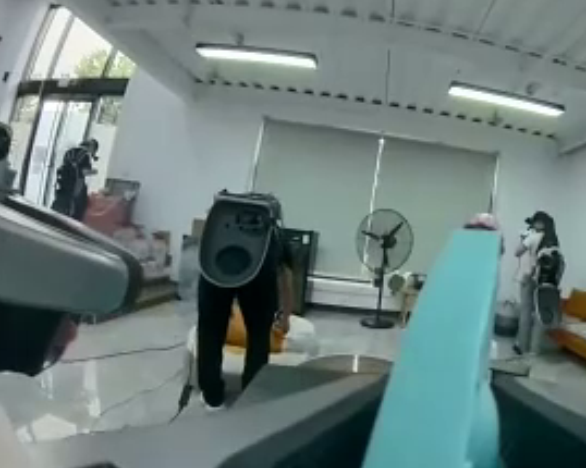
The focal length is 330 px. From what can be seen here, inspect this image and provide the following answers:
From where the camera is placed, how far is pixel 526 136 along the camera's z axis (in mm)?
3644

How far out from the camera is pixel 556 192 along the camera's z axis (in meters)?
3.50

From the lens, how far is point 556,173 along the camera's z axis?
138.03 inches

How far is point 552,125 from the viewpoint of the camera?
3.18m

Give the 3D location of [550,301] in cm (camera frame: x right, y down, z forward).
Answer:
(232.3, 70.2, 240.9)

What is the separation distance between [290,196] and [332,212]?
0.61m

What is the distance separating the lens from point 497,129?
3765 millimetres

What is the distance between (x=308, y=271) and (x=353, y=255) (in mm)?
670

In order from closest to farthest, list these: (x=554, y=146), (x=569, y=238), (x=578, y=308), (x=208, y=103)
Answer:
(x=578, y=308)
(x=569, y=238)
(x=554, y=146)
(x=208, y=103)

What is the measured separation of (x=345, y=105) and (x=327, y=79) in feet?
1.99

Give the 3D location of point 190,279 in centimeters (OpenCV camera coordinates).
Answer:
(-122.3, 53.1, 423.3)

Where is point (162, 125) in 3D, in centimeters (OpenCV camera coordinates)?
(-198.1, -152.0, 507.3)

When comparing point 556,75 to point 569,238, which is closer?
point 556,75

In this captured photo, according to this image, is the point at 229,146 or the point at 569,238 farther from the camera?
the point at 229,146

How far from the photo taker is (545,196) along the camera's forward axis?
355.8 centimetres

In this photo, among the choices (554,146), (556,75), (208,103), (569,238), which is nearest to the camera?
(556,75)

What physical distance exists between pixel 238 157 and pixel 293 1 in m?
2.56

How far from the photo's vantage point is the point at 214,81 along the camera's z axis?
4.73 meters

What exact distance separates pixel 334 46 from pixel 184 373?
301.3 cm

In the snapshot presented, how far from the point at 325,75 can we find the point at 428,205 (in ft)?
6.92

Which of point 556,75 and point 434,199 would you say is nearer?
point 556,75

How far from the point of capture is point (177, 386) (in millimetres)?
2102

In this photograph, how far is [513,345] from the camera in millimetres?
2789
